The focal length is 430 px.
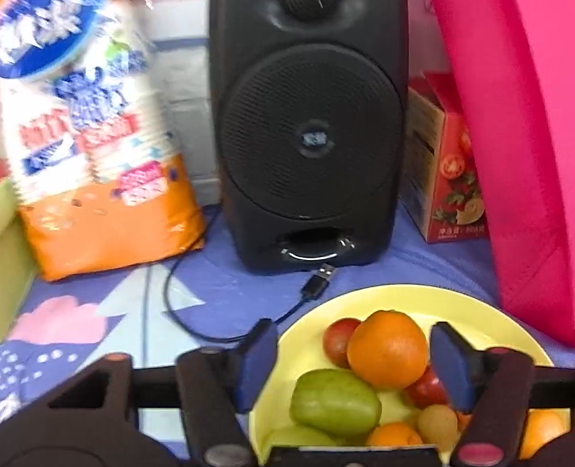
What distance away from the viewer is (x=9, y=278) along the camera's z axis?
0.287 m

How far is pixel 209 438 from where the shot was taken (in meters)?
0.066

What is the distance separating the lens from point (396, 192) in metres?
0.302

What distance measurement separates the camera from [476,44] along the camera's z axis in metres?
0.238

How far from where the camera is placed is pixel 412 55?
0.345m

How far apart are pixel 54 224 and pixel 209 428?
10.96 inches

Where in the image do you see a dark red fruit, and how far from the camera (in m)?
[341,339], 0.243 m

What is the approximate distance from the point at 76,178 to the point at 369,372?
0.780 ft

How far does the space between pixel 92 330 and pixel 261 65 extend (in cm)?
21.3

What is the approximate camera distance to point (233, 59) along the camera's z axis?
23.8 cm

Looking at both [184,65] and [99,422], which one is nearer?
[99,422]

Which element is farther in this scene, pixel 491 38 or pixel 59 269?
pixel 59 269

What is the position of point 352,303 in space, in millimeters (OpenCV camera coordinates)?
(42, 46, 275)

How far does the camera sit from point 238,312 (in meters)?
0.297

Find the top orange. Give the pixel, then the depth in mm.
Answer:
(387, 350), 208 mm

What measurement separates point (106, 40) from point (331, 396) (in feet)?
0.897

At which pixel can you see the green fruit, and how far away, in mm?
(334, 401), 204 mm

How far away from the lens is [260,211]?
29.0 cm

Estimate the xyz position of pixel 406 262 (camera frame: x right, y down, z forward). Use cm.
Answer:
(9.3, 2.3, 32.9)

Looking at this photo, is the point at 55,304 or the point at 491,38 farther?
the point at 55,304
